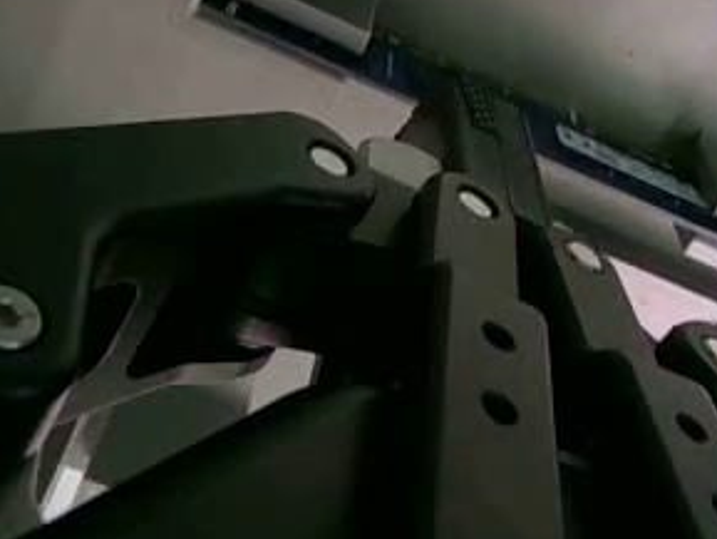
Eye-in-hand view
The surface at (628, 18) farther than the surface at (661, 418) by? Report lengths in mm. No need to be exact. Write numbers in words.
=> Ninety-five millimetres.
